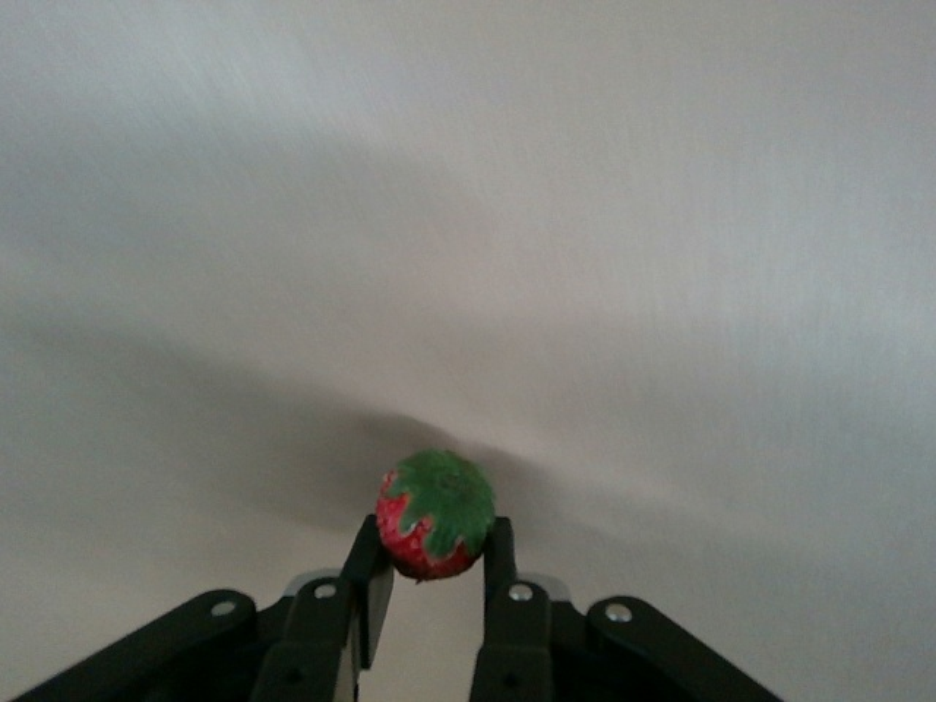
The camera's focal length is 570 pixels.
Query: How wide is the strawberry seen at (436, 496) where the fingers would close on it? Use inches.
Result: About 1.2 inches.
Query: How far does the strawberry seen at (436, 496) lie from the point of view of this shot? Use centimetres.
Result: About 14.2 centimetres.
